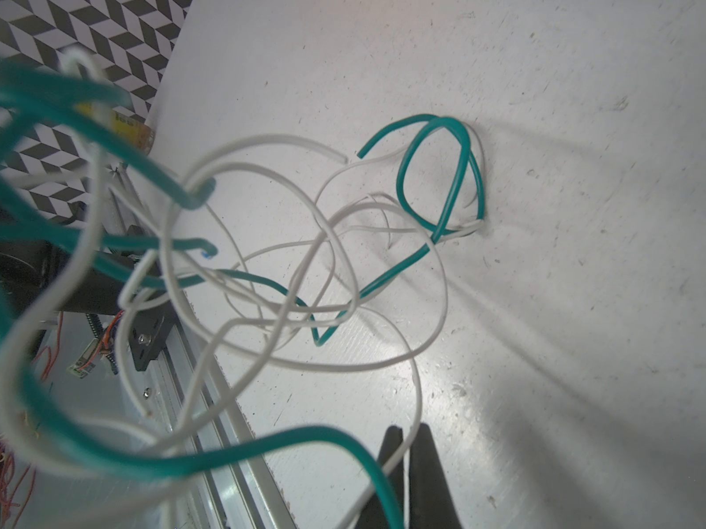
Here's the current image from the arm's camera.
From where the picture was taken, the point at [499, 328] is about 12 cm away.
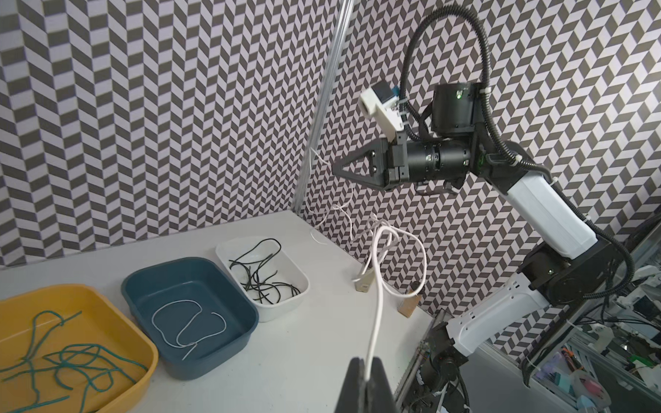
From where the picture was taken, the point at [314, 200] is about 106 cm away.
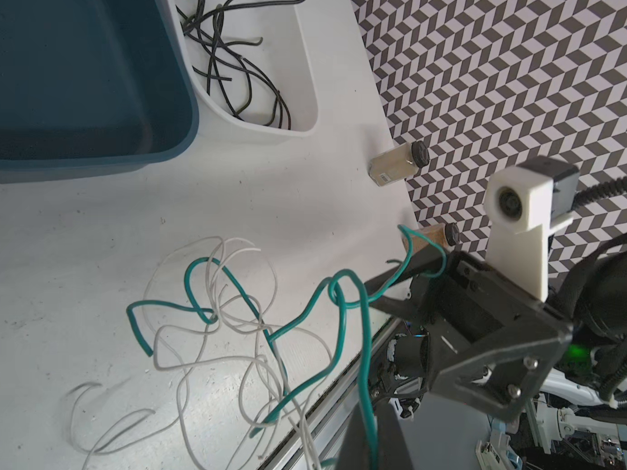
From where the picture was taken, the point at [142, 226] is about 31 cm away.
